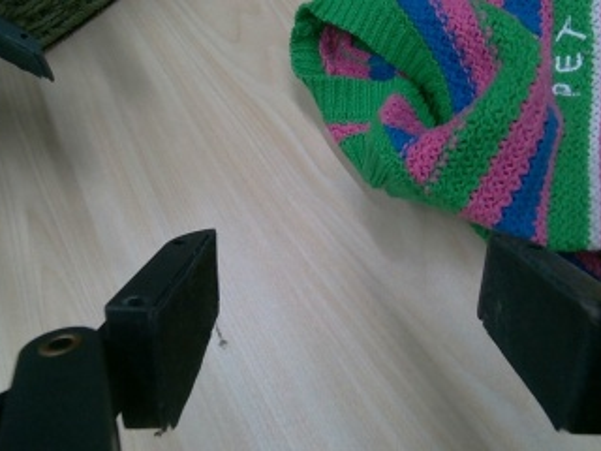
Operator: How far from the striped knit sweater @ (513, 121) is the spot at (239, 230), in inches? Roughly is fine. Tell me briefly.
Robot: 5 inches
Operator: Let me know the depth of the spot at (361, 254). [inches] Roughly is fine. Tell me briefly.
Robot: 7 inches from the camera.
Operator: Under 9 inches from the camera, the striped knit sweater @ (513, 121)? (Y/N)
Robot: Y.
